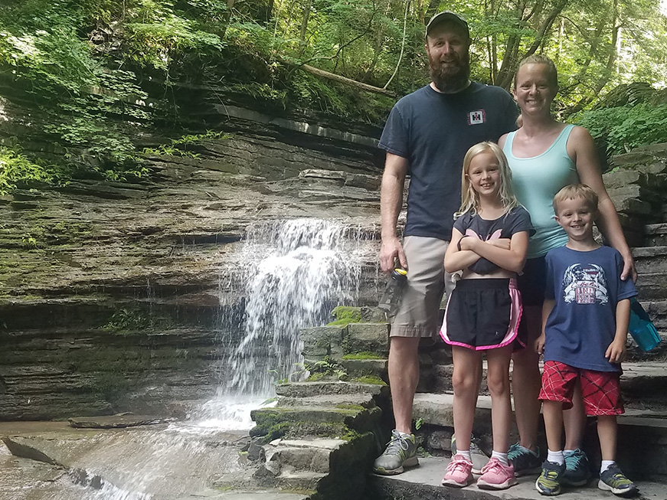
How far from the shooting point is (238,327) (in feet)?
21.7

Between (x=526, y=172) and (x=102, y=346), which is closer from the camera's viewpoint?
(x=526, y=172)

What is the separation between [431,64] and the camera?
9.30 ft

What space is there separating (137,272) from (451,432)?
4523 millimetres

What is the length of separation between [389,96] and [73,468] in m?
9.32

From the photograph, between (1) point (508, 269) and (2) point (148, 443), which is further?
(2) point (148, 443)

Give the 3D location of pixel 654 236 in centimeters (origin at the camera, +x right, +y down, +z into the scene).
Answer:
(295, -12, 564)

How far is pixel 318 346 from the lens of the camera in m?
3.76

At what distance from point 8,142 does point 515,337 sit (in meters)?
7.99

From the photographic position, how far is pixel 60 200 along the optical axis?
792cm

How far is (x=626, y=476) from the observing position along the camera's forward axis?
261cm

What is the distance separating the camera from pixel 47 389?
6.44 m

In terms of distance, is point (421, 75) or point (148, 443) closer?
point (148, 443)

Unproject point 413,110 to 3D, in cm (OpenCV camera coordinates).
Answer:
(37, -66, 286)

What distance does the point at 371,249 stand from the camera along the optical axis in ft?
21.3

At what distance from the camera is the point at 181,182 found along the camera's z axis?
9.07 m

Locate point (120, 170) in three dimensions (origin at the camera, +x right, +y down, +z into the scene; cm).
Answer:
(-313, -117, 884)

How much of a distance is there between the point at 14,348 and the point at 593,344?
6.10 meters

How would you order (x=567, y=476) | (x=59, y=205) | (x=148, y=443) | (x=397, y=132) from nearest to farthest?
1. (x=567, y=476)
2. (x=397, y=132)
3. (x=148, y=443)
4. (x=59, y=205)

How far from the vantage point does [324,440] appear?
9.23ft

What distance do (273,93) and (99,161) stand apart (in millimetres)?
3336

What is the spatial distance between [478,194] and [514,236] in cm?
25

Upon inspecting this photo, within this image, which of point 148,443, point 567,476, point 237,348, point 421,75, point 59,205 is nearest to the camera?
point 567,476
